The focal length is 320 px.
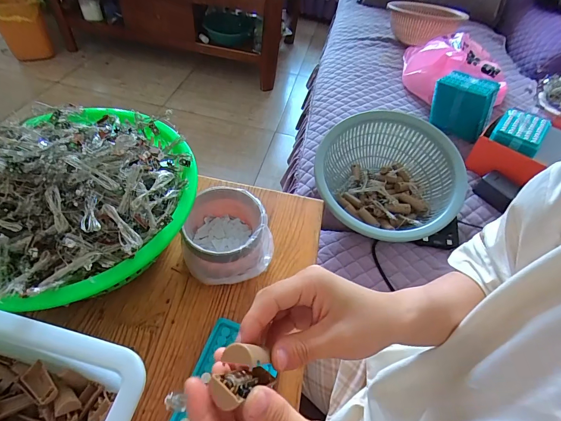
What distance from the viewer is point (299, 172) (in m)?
0.793

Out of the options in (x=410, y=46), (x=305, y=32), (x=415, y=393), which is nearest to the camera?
(x=415, y=393)

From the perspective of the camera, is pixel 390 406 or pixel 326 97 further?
pixel 326 97

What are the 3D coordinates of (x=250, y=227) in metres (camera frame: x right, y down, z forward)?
(-0.050, 0.027, 0.513)

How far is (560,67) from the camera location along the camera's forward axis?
104.4cm

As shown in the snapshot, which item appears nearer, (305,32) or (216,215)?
(216,215)

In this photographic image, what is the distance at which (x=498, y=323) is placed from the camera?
269 millimetres

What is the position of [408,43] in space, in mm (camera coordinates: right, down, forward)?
(465, -607, 1146)

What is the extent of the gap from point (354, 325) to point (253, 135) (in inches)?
53.68

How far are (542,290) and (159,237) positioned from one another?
1.188 feet

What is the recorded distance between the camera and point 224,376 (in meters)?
0.184

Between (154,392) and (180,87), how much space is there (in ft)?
5.104

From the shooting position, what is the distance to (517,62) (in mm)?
1176

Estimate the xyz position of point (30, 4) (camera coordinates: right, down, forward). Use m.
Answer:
(-1.215, -0.998, 1.459)

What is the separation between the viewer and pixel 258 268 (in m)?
0.472

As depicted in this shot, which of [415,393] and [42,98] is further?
[42,98]

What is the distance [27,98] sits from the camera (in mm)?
1485

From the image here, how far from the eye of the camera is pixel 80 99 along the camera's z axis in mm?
1558

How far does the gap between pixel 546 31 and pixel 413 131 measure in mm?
932

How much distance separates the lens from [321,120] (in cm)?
89.4

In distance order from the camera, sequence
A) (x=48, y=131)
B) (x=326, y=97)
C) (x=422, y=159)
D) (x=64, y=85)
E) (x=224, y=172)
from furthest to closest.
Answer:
(x=64, y=85) → (x=224, y=172) → (x=326, y=97) → (x=422, y=159) → (x=48, y=131)

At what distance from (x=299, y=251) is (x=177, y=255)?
192mm

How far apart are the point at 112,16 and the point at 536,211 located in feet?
6.850
